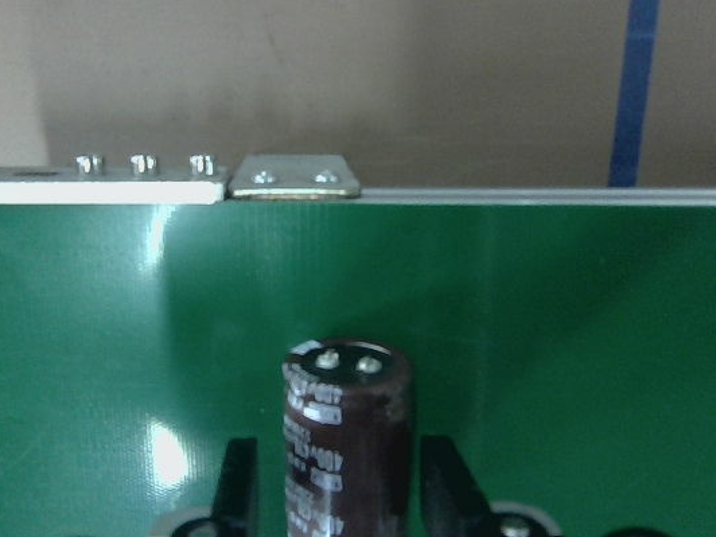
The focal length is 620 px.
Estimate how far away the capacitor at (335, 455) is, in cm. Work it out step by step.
Real size ≈ 3.0 cm
Edge pixels: (285, 455), (412, 455)
Size in pixels = 412 - 285 = 127 px
Depth = focal length * real size / size in pixels = 620 * 3.0 / 127 = 14.6 cm
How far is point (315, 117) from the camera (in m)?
0.216
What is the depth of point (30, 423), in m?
0.172
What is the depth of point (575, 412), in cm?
17.0
